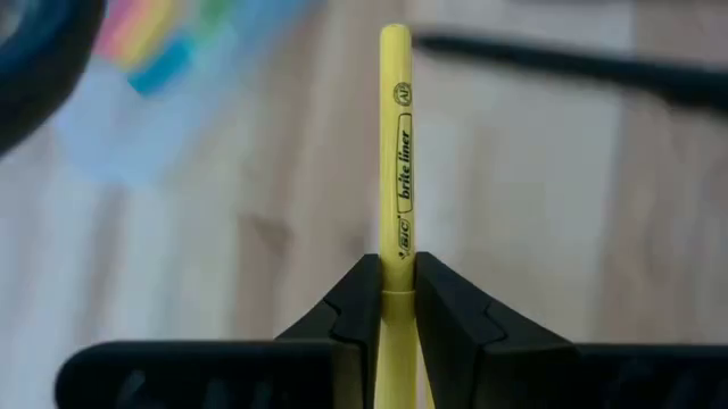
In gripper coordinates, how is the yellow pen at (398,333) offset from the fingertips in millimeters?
2 mm to the left; 8 mm down; 17 mm back
